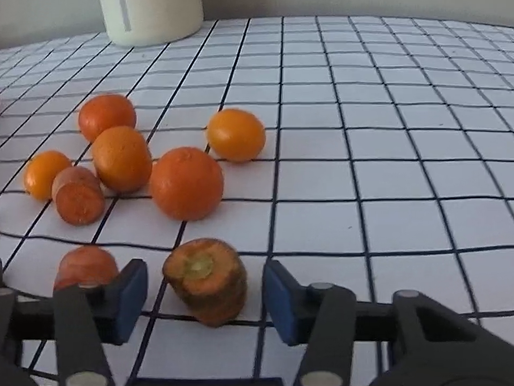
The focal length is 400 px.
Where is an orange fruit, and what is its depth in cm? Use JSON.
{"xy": [186, 181], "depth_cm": 19.9}
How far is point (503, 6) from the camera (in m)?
0.45
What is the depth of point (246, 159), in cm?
24.3
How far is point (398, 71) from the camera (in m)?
0.34
